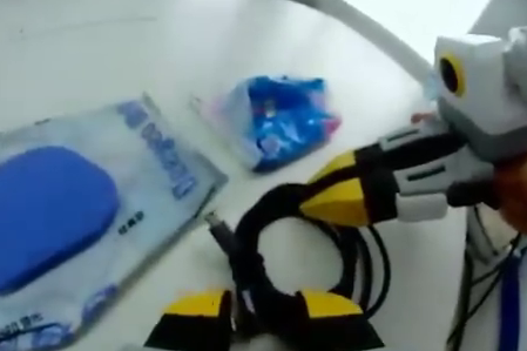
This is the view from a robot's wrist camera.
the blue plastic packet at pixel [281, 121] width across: 7.4 centimetres
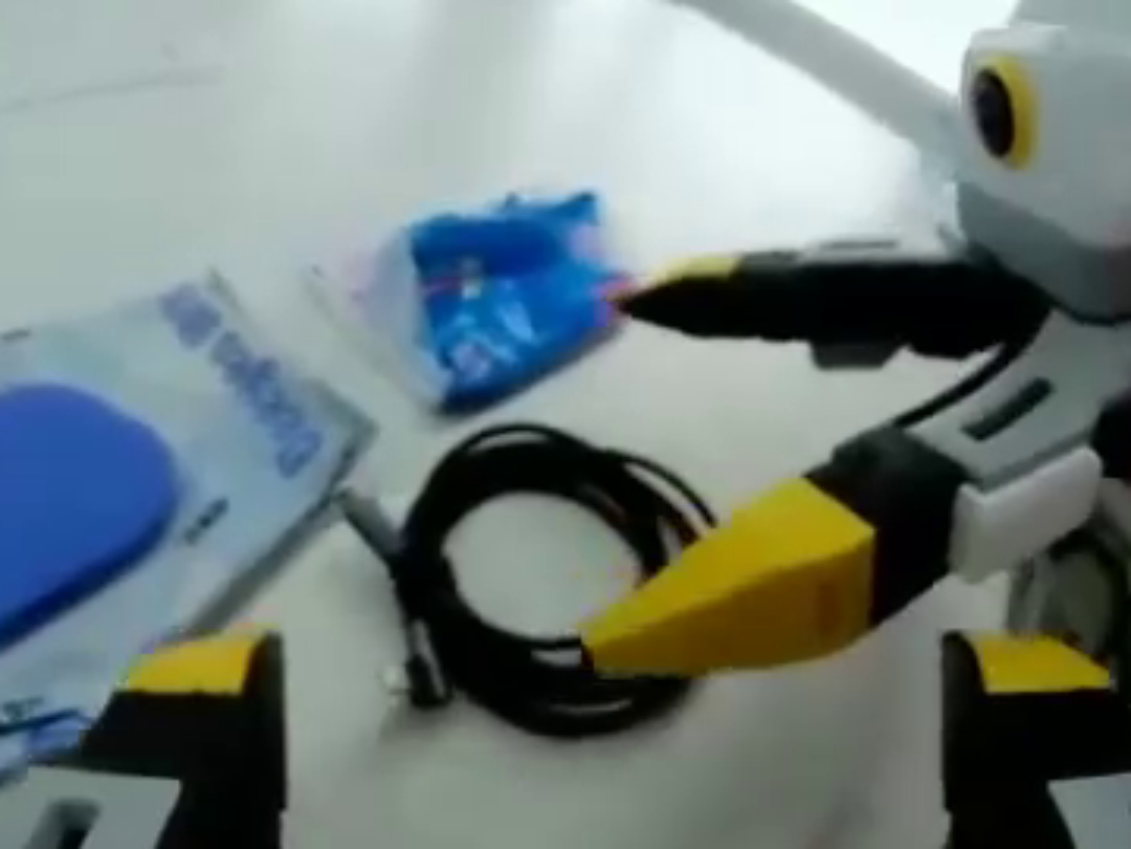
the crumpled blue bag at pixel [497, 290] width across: 7.7 centimetres
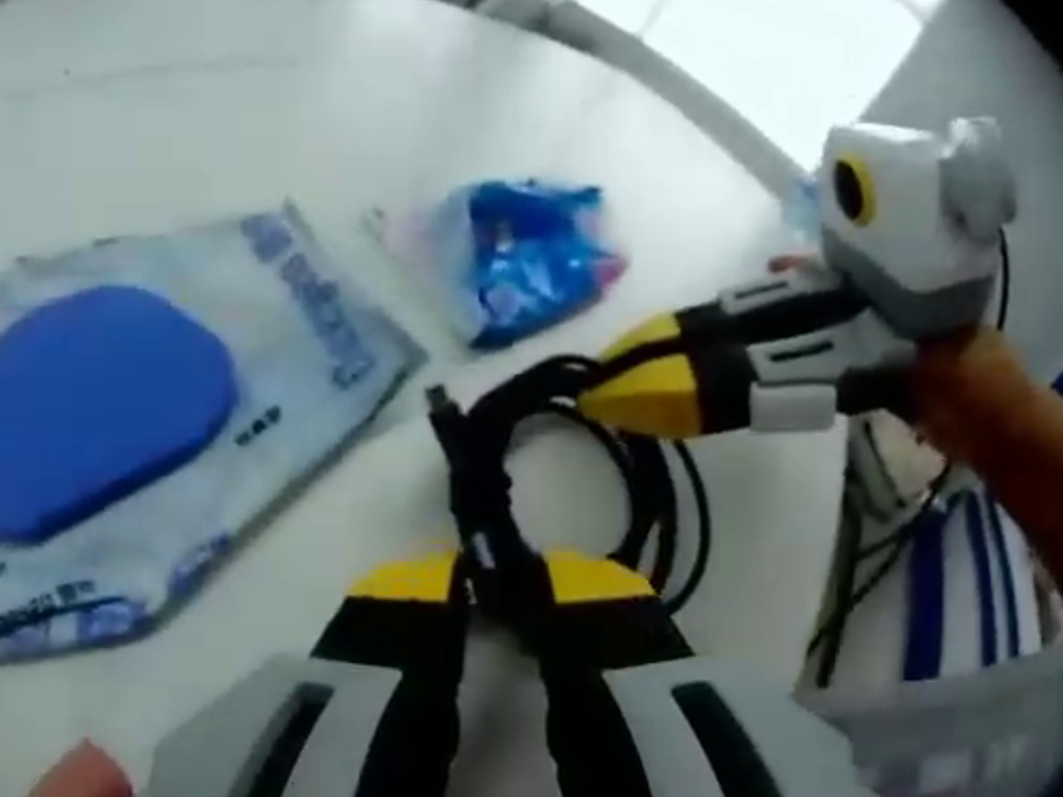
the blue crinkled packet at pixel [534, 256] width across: 7.4 centimetres
